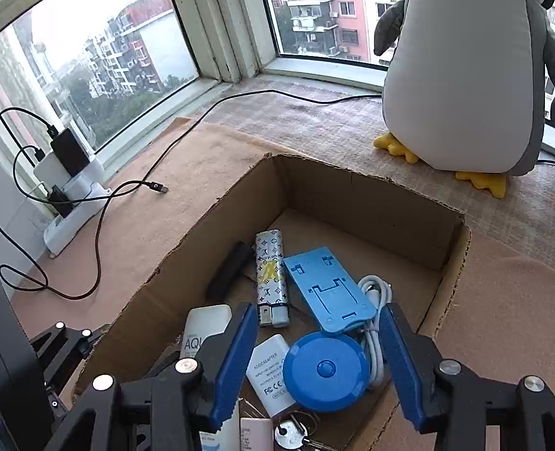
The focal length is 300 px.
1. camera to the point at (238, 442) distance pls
Approx. 142 mm.
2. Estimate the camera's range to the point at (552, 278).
Approx. 163 mm.
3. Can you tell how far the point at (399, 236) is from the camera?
Approx. 206 mm.
